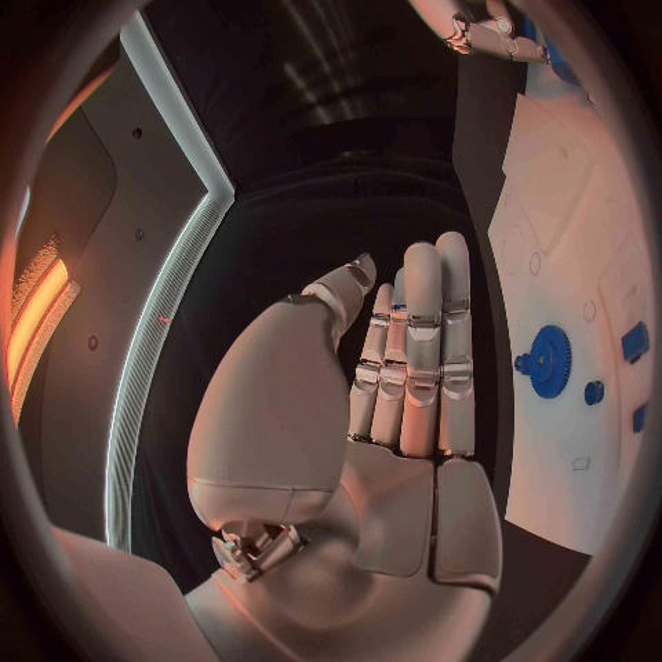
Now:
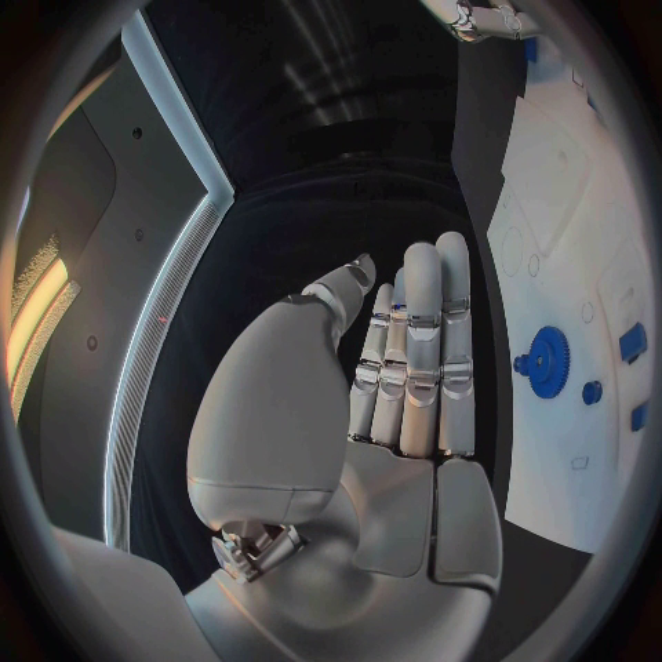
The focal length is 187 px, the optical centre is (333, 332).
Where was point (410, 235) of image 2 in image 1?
[410, 233]
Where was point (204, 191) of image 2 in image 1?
[205, 190]
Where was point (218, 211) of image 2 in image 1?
[218, 211]
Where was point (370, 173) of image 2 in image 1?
[370, 171]
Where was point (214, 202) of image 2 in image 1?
[214, 201]
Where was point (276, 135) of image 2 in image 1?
[276, 135]
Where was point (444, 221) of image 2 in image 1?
[444, 218]
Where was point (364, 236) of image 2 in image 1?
[364, 235]
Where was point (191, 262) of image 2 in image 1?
[191, 262]
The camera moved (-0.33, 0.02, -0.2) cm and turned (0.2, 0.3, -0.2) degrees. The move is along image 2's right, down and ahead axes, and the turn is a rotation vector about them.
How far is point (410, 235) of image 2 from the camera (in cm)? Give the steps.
Same point in image 1: (410, 233)
Lens distortion: too large to triangulate
Estimated depth: about 58.7 cm
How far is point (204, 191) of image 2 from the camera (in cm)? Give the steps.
Same point in image 1: (205, 190)
Lens distortion: too large to triangulate
Estimated depth: about 109.1 cm
